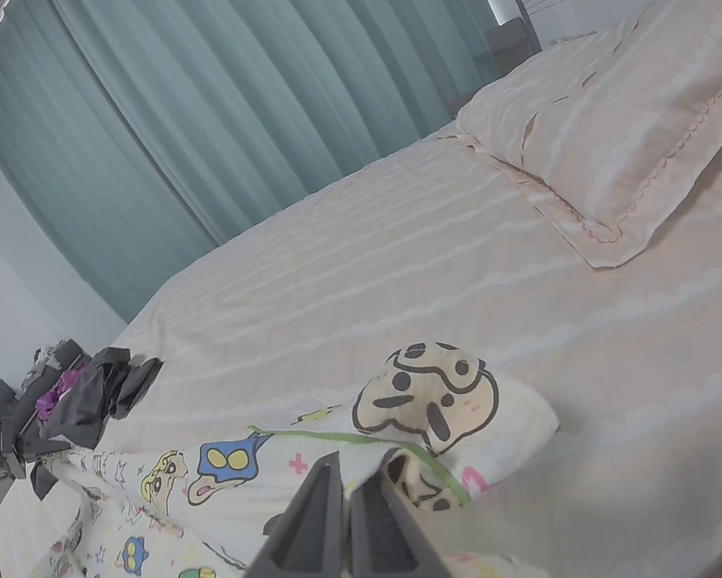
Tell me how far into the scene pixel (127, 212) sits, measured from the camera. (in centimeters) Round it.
157 centimeters

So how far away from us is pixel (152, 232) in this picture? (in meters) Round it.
1.64 meters

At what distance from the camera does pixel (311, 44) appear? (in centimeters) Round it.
104 centimeters

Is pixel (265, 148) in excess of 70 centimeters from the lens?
yes

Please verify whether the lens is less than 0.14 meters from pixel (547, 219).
no

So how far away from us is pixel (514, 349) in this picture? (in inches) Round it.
8 inches

